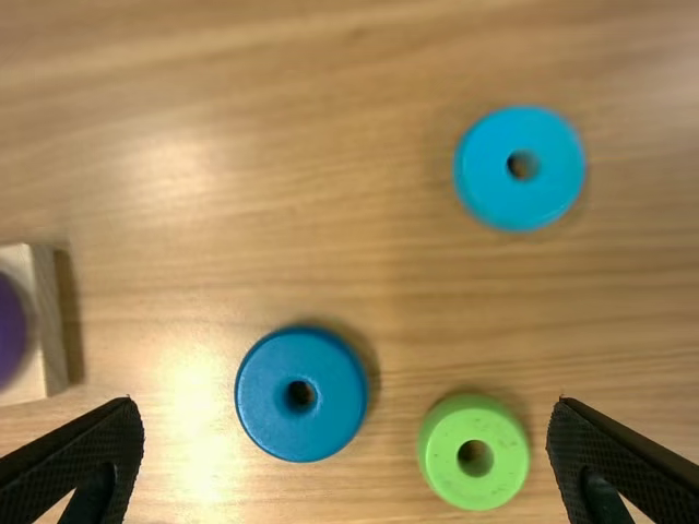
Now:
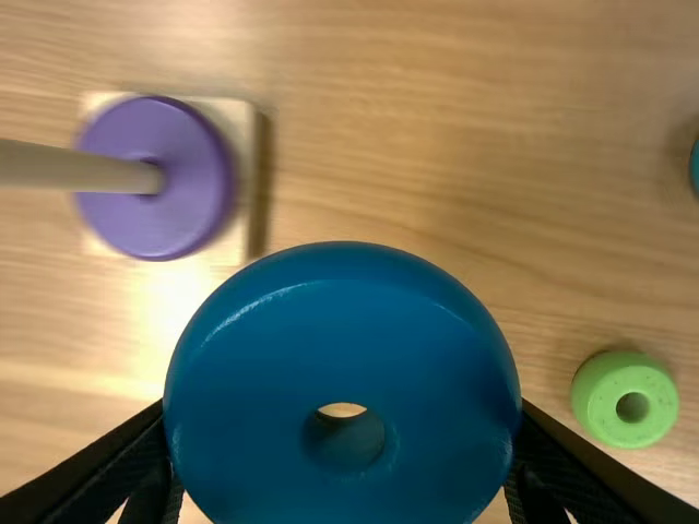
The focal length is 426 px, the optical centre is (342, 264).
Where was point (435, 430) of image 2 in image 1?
moved
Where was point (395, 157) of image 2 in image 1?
[182, 258]
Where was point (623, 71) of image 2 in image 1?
[365, 130]
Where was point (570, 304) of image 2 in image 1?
[390, 358]
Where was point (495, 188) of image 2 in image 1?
[280, 262]
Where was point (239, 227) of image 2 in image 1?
[39, 360]
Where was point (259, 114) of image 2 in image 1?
[50, 250]
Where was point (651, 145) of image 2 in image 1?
[415, 186]
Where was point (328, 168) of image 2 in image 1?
[125, 283]
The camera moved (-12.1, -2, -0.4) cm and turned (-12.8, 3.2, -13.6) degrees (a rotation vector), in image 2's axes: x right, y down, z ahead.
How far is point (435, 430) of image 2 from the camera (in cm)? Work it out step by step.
Same point in image 1: it moved, so can't triangulate
Estimated depth: about 7.3 cm
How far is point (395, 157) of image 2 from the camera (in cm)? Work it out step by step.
Same point in image 1: (182, 258)
Lens distortion: small
Without the rotation = (182, 258) rotated by (12.8, -3.2, 13.6) degrees = (165, 117)
Disparity in x = 165 - 395 = -230 px
Pixels from centre = 165 - 342 = -177 px
Depth = (focal length * move right - pixels from centre * move ahead) / disparity = (426 * (-12.1) - (-177) * (-0.4)) / (-230) = (-5154.6 - 70.8) / (-230) = -5225.4 / (-230) = 22.7 cm
